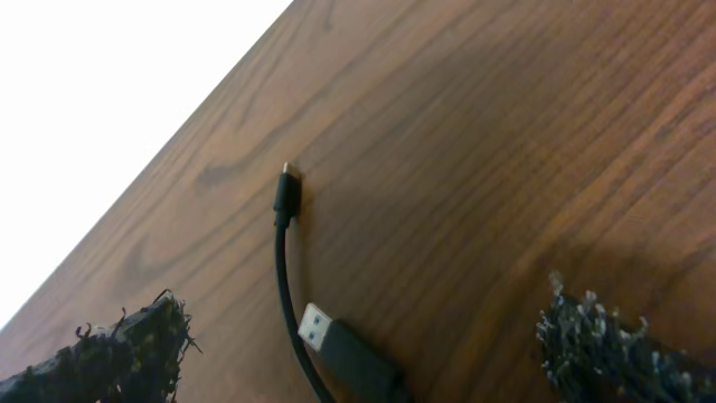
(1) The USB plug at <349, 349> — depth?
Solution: 12.5 cm.
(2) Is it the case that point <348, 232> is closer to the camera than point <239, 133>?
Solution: Yes.
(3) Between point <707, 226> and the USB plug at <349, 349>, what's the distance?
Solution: 10.8 cm.
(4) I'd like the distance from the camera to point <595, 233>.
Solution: 10.4 cm.
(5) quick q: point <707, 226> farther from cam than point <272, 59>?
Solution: No.
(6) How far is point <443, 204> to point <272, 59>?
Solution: 16.5 cm.
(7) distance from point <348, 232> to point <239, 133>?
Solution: 11.2 cm.
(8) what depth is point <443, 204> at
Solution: 13.2 cm.
